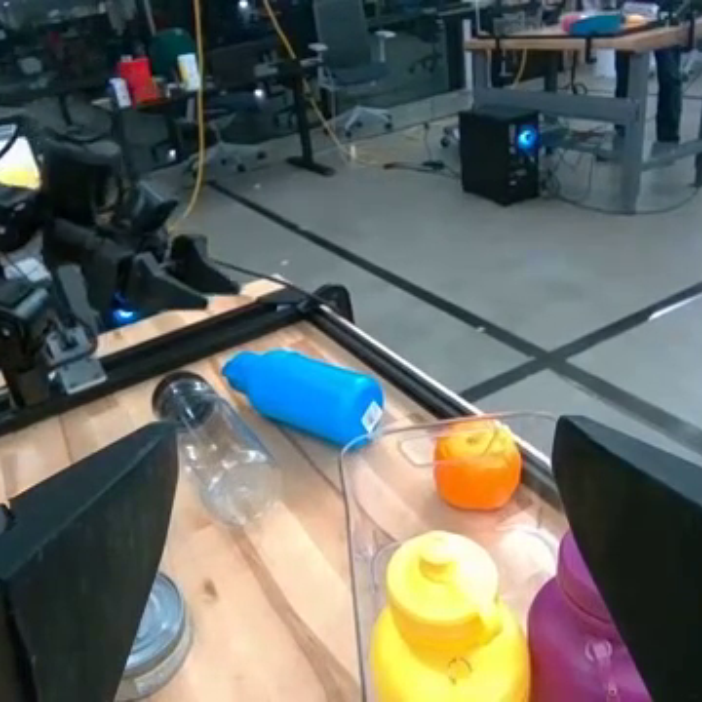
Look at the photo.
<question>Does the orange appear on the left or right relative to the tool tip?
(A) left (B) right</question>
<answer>(B) right</answer>
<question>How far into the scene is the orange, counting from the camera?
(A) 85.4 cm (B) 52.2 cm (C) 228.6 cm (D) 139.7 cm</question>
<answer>(B) 52.2 cm</answer>
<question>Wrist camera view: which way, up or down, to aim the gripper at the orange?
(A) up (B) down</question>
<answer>(B) down</answer>
